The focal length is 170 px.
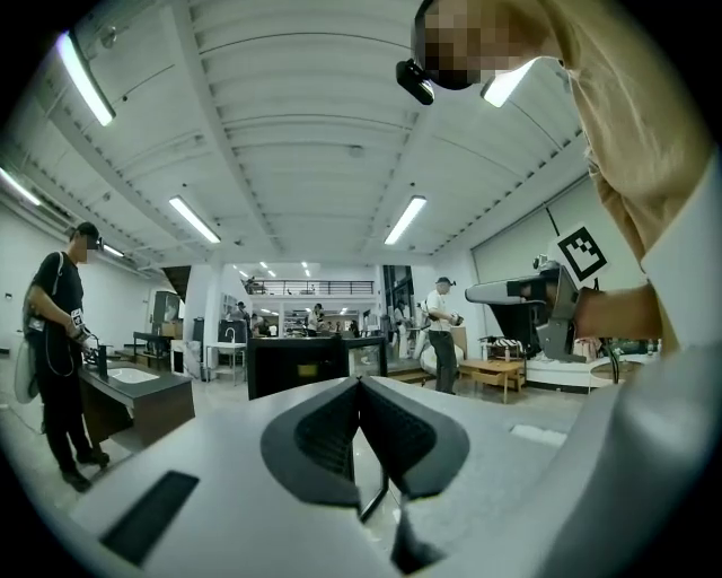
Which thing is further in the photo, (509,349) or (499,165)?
(509,349)

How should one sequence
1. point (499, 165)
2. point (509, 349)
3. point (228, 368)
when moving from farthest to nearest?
point (228, 368) → point (509, 349) → point (499, 165)

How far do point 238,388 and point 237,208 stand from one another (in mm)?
3119

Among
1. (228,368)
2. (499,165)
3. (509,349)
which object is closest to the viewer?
(499,165)

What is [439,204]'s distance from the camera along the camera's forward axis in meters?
2.455

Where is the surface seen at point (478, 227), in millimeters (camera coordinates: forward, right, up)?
(2824, 2286, 1199)

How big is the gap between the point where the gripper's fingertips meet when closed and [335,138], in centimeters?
205.7

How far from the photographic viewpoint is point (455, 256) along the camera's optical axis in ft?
11.643

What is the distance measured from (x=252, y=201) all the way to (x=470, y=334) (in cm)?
448.3

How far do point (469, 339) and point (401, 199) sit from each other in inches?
117.35

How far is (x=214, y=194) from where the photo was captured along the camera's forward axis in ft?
5.887

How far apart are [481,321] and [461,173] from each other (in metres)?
2.655

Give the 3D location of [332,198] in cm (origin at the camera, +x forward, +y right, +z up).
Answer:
(228.1, -41.5, 132.0)

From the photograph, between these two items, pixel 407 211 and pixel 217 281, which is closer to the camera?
pixel 407 211

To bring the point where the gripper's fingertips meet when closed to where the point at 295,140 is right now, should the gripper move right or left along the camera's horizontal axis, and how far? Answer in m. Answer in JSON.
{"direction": "left", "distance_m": 0.682}

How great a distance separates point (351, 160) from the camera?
1.685 meters

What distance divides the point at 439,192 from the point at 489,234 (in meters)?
1.365

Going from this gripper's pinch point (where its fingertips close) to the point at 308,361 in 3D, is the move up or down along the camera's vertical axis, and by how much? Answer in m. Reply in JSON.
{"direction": "down", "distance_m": 0.302}

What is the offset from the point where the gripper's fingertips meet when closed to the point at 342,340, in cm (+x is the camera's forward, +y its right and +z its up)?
(54.1, -8.1, -14.8)

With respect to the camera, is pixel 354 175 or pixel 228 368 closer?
pixel 354 175

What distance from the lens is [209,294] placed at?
10.111ft

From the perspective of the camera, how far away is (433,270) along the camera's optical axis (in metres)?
4.312

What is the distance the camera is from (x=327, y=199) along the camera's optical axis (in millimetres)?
2288

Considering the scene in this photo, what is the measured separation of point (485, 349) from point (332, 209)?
329.6 cm

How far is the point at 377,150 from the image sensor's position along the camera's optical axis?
156.1 centimetres

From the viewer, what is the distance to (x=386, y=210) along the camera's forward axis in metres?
2.535

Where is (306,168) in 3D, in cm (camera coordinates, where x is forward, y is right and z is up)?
(173.2, -64.9, 143.3)
